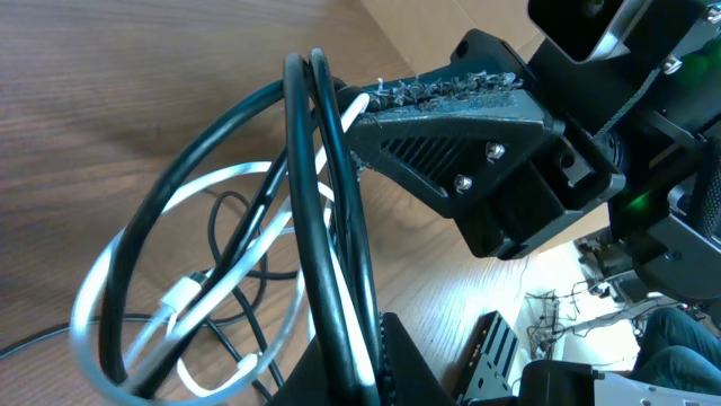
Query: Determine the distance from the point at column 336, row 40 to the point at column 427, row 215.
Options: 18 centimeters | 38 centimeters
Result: 38 centimeters
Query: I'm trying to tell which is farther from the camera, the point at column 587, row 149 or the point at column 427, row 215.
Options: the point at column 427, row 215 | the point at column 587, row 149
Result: the point at column 427, row 215
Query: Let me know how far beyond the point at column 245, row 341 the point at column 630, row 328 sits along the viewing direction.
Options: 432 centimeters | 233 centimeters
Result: 233 centimeters
